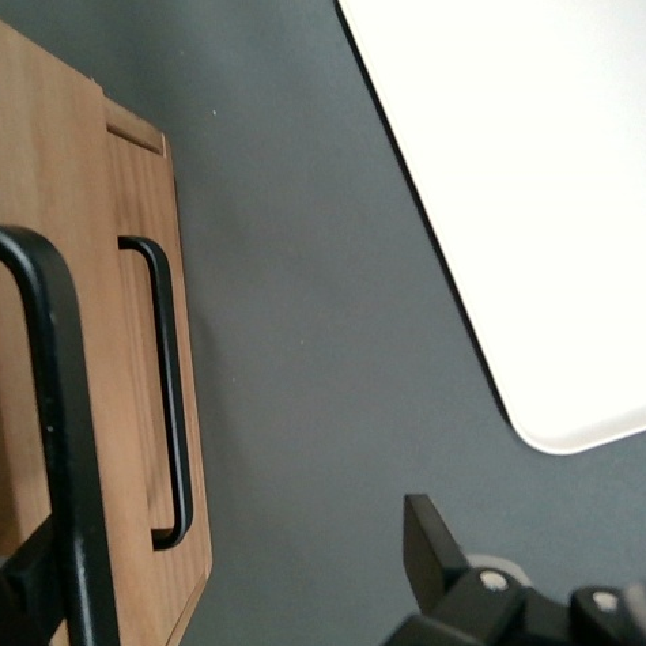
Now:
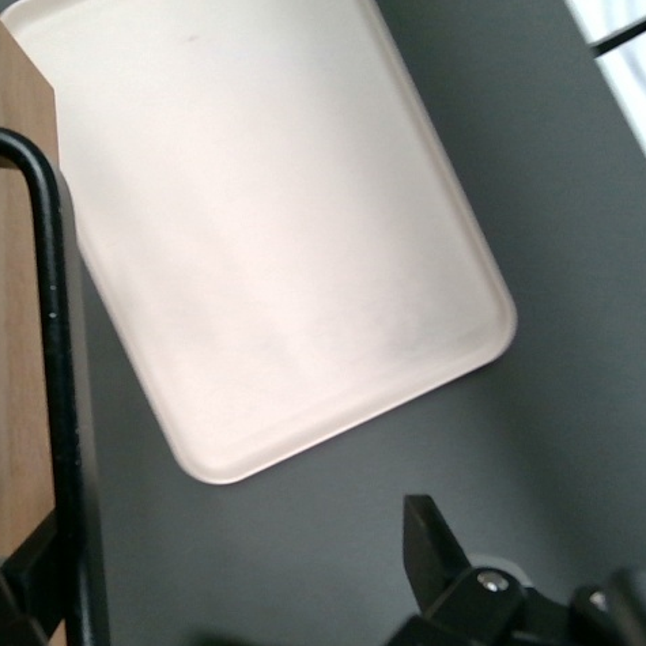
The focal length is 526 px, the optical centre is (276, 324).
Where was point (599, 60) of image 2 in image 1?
out of view
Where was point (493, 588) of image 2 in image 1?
on the gripper
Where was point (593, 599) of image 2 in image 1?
on the gripper
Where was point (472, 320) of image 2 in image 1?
out of view
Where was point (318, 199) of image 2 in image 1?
out of view
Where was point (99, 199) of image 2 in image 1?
[445, 151]
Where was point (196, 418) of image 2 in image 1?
[534, 387]
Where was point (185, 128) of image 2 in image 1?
[548, 66]
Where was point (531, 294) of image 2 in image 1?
out of view
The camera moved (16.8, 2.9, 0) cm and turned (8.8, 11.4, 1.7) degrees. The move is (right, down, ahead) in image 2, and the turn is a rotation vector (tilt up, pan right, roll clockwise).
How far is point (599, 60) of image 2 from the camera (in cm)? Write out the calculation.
Match in image 1: out of view, so can't triangulate
Depth: about 40.5 cm
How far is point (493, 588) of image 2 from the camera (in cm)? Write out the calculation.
Match in image 1: it moves with the camera, so can't triangulate
Depth: about 9.3 cm
